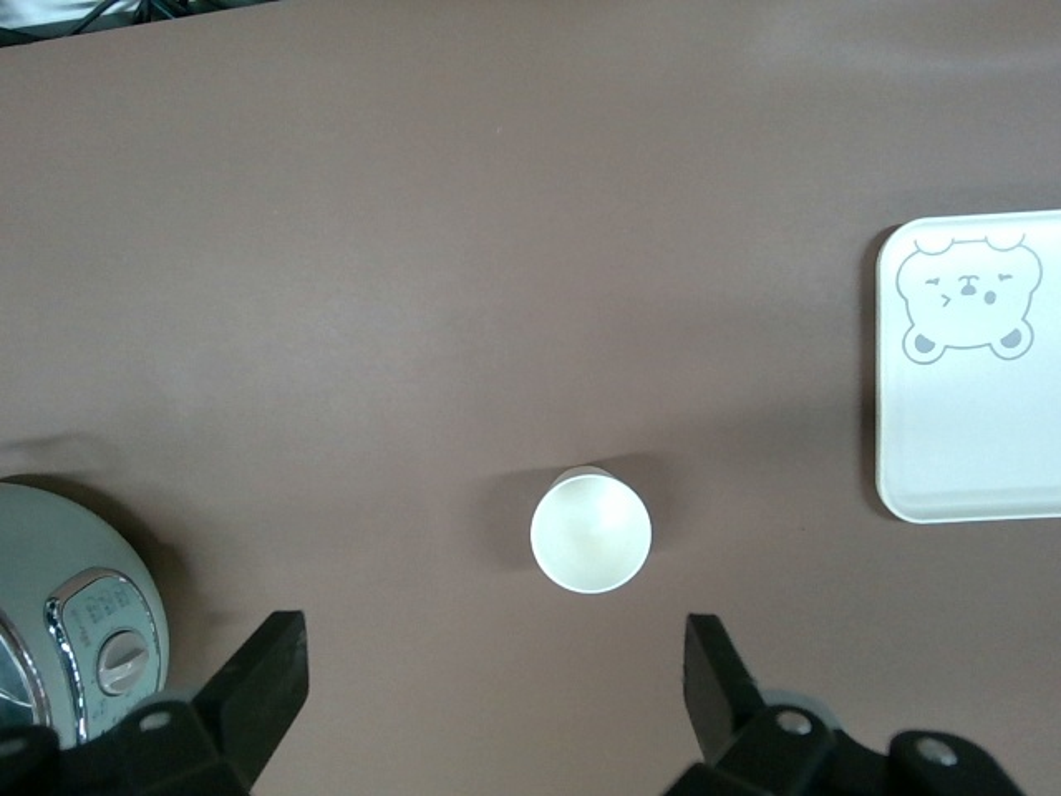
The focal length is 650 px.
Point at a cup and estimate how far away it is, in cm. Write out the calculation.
Location: (591, 526)
Edge pixels: (542, 497), (639, 570)
Size in the image = sqrt((639 - 542)^2 + (570 - 497)^2) = 121 px
Physical size: about 7.9 cm
Depth = focal length * physical size / size in the image = 650 * 7.9 / 121 = 42.4 cm
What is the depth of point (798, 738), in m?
0.102
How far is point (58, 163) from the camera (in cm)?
47.8
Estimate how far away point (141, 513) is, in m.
0.505
